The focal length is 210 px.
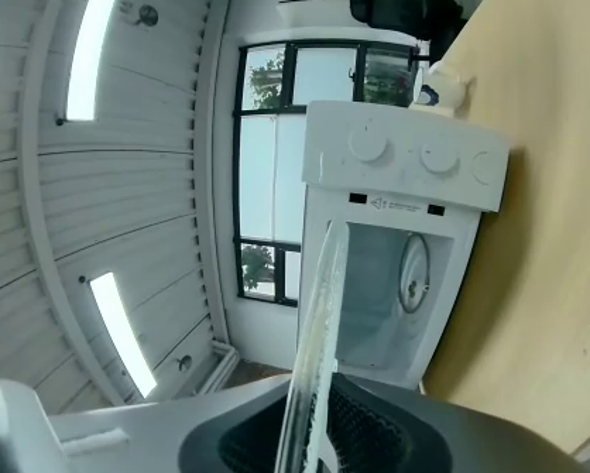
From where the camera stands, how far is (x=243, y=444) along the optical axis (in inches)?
2.07

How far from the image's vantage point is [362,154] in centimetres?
21.4

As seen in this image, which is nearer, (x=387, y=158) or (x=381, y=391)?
(x=381, y=391)

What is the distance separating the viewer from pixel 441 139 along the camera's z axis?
19.2 cm

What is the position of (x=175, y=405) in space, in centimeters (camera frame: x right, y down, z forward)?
(-4.8, 6.0, 6.0)

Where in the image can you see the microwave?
(394, 259)

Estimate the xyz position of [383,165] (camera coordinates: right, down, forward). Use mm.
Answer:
(92, -79, 218)

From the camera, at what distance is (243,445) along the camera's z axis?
5.2cm

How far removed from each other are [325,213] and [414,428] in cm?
25.3

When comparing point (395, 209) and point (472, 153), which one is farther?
point (395, 209)

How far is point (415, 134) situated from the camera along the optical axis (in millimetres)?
198

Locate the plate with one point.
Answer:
(312,386)

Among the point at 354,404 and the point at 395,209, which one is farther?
the point at 395,209

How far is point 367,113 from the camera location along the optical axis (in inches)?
8.14

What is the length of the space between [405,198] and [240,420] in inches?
10.78

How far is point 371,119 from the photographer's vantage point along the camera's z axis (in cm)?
20.7

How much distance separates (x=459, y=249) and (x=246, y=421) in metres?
0.298

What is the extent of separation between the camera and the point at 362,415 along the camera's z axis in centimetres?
6.2
